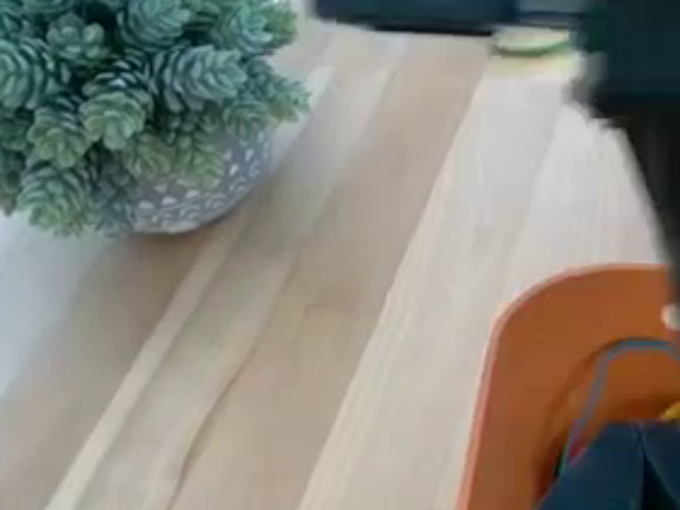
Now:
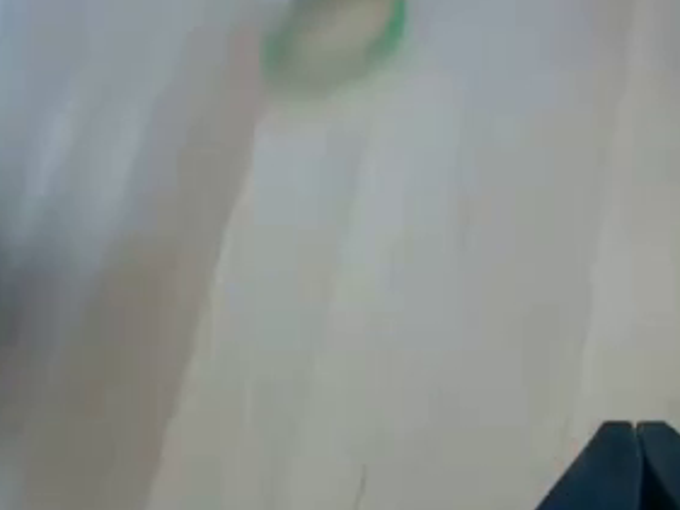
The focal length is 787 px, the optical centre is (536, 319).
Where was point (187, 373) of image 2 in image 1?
[422, 223]
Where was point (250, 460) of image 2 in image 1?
[473, 278]
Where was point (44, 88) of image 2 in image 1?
[311, 55]
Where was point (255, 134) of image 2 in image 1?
[476, 88]
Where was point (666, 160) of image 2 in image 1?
out of view
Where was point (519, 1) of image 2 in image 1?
hidden
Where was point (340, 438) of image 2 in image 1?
[546, 267]
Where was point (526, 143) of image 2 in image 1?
out of view
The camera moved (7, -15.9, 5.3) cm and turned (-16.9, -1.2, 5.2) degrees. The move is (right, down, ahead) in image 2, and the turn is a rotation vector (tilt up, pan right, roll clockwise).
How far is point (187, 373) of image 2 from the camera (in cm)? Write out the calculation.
Match in image 1: (422, 223)
Lens distortion: small
With the camera's turn undone = (422, 223) rotated by (16.9, 1.2, -5.2) degrees = (410, -17)
Parallax in y = -17 - 373 = -390 px
Pixels from centre = -17 - 319 = -336 px
Depth = (focal length × move down - pixels from centre × move ahead) / parallax = (787 × (-15.9) - (-336) × 5.3) / (-390) = (-12513.3 - (-1780.8)) / (-390) = -10732.5 / (-390) = 27.5 cm
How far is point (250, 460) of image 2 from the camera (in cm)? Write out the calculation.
Match in image 1: (473, 278)
Lens distortion: small
With the camera's turn undone = (473, 278) rotated by (16.9, 1.2, -5.2) degrees = (472, 41)
Parallax in y = 41 - 460 = -419 px
Pixels from centre = 41 - 319 = -278 px
Depth = (focal length × move down - pixels from centre × move ahead) / parallax = (787 × (-15.9) - (-278) × 5.3) / (-419) = (-12513.3 - (-1473.4)) / (-419) = -11039.9 / (-419) = 26.3 cm
